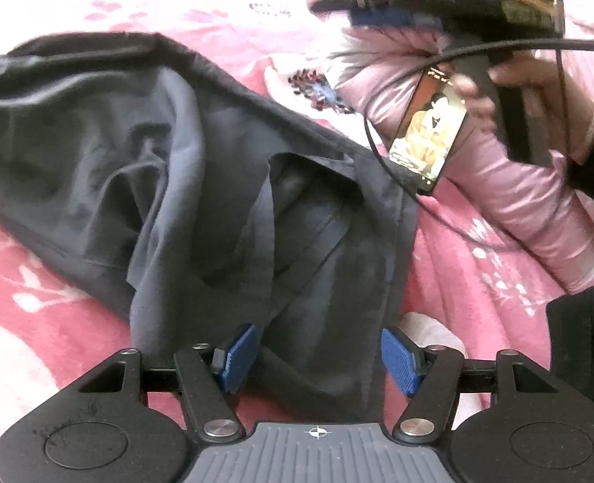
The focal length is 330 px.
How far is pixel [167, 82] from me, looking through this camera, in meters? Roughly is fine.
roughly 0.27 m
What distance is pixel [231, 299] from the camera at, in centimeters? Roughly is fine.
roughly 19 cm
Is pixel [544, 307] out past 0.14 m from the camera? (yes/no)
yes
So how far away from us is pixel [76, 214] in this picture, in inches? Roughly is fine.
roughly 7 in
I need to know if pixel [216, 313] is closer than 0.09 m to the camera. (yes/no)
no
